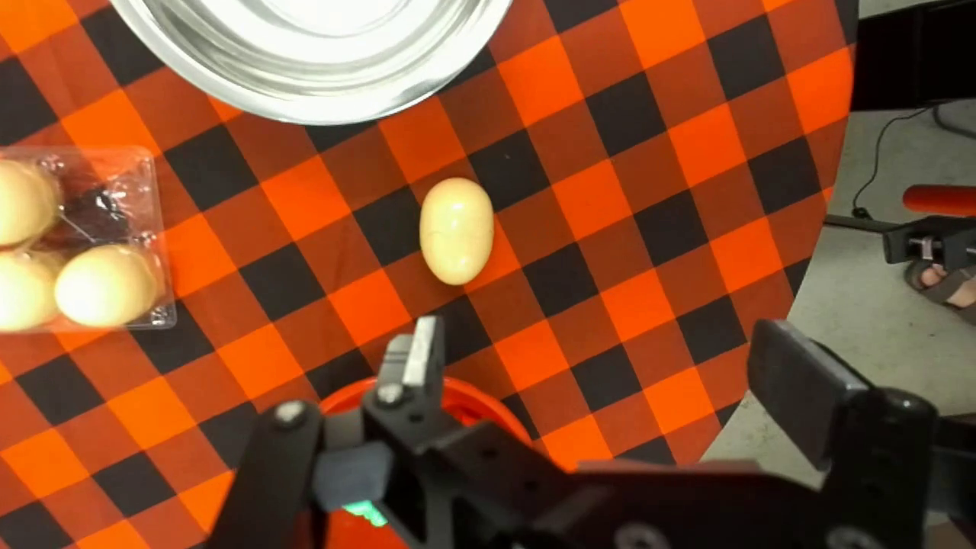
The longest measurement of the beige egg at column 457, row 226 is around 6cm.
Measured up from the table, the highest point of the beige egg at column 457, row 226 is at 4cm.
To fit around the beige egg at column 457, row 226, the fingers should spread 4cm.
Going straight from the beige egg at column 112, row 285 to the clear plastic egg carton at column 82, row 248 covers 6cm.
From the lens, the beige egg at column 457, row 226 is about 32cm away.
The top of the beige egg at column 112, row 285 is 6cm above the table.
